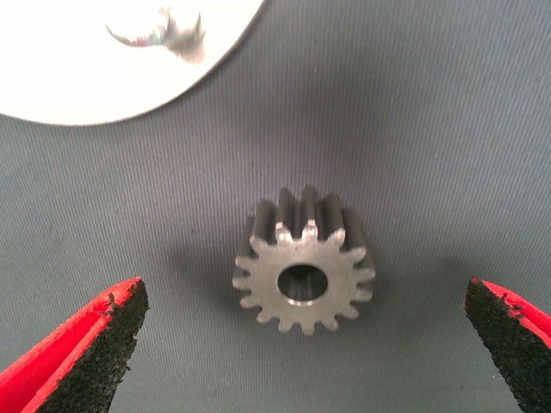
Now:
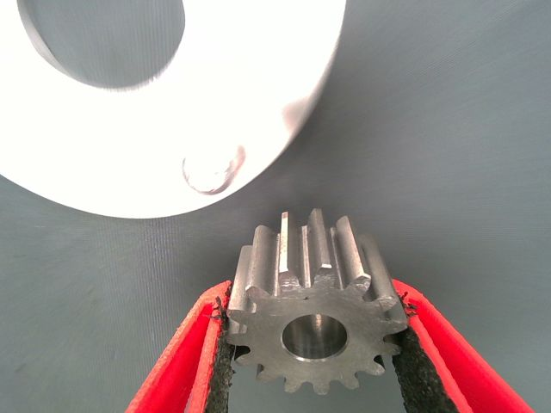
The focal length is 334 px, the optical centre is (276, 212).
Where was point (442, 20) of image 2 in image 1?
out of view
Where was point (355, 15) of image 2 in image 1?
out of view
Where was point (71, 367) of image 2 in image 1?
[45, 318]
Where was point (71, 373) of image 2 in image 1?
[46, 325]
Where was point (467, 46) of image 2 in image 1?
out of view
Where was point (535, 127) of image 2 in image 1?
out of view
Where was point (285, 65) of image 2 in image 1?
out of view
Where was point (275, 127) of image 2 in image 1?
out of view
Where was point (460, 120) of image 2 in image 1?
out of view
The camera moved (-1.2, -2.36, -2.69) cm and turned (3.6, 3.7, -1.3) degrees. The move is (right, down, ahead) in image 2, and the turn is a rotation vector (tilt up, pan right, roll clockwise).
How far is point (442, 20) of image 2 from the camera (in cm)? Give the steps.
In image 1: out of view, so can't triangulate
Estimated depth: about 10.4 cm
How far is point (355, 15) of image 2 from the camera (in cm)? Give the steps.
In image 1: out of view, so can't triangulate
Estimated depth: about 10.3 cm
